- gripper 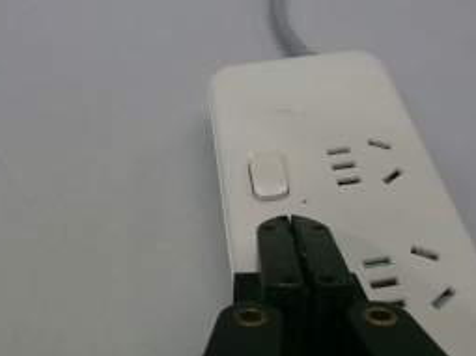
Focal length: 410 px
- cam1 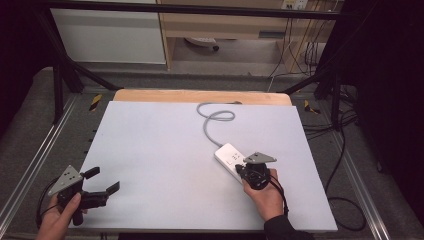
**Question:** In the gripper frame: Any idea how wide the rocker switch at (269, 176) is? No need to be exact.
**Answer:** 0.01 metres

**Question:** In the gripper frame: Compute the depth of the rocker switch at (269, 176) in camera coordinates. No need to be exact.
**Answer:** 0.13 metres

